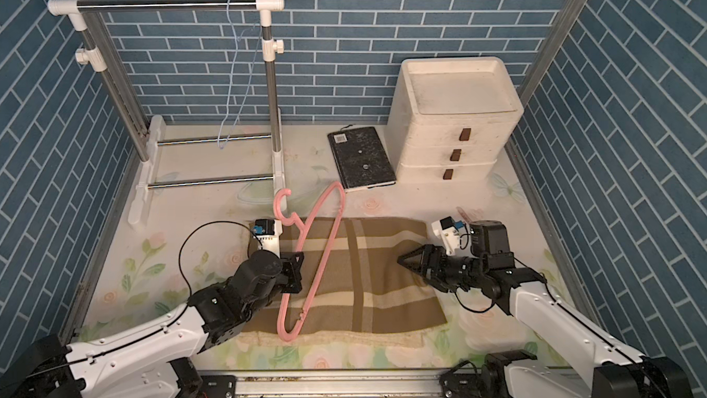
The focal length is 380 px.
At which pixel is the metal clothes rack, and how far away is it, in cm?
(149, 139), 114.2 cm
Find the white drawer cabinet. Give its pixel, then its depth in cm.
(448, 119), 90.7 cm
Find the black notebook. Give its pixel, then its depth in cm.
(362, 160), 111.2 cm
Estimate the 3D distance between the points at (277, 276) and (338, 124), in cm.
71.4
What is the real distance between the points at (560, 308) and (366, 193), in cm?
57.2
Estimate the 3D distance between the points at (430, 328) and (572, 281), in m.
0.44
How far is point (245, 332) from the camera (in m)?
0.81
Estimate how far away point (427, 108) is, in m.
0.94
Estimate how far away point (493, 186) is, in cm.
109.0
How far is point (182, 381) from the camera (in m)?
0.64
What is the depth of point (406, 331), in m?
0.80
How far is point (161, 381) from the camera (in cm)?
60.7
